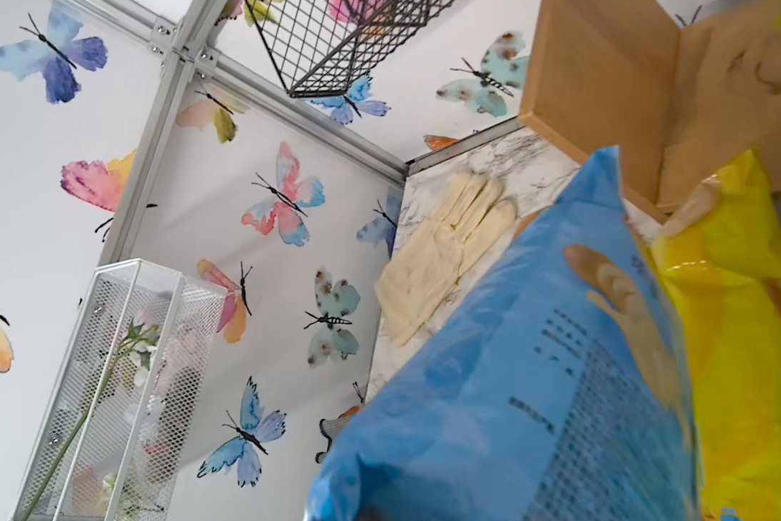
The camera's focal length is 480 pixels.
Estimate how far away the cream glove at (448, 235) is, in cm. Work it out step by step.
True size ≈ 24.0 cm
Endpoints: (381, 310), (499, 181)
Size in pixels = √((499 − 381)² + (310 − 181)²) = 175 px
Distance = focal length × true size / size in pixels = 480 × 24.0 / 175 = 65.8 cm
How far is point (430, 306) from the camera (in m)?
0.646
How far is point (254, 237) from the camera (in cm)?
73.1
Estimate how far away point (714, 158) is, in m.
0.339
